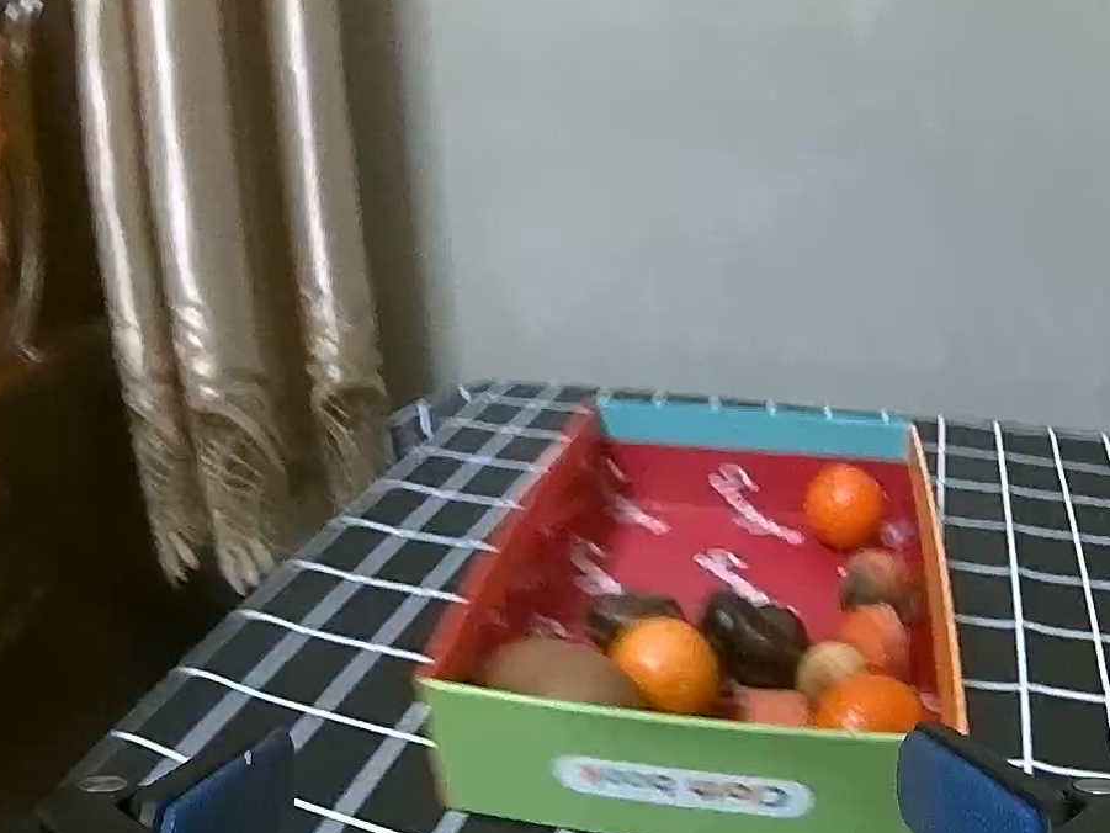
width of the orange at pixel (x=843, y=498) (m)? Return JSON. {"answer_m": 0.038}
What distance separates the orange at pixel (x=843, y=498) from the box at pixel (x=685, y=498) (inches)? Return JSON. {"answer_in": 3.6}
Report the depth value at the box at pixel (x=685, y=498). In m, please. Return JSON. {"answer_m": 0.483}
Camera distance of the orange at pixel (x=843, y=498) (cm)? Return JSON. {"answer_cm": 42.6}
